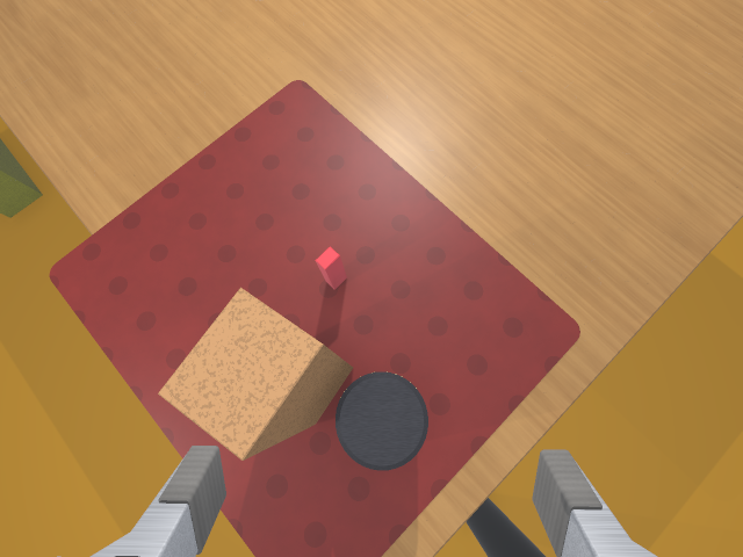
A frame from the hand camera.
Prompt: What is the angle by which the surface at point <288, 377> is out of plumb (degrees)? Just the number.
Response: 90

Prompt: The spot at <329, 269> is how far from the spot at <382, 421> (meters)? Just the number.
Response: 0.152

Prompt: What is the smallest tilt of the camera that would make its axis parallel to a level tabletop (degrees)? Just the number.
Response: 74

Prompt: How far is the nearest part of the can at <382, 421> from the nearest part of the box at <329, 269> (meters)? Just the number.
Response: 0.107

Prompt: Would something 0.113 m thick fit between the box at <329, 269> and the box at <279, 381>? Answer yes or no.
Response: No.

